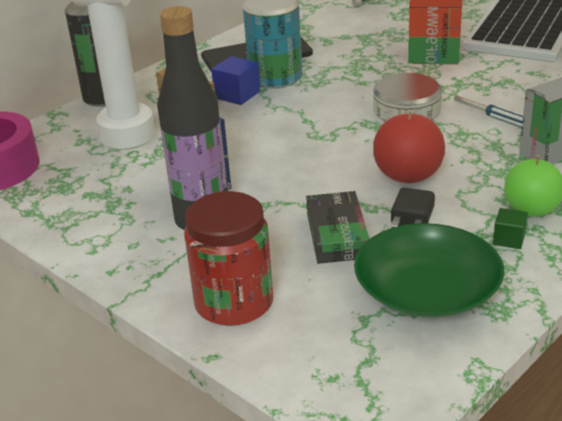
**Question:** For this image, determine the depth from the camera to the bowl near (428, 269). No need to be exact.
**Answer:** 34 inches

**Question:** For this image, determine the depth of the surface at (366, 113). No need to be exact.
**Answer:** 45 inches

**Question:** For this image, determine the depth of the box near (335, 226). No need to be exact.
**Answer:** 35 inches

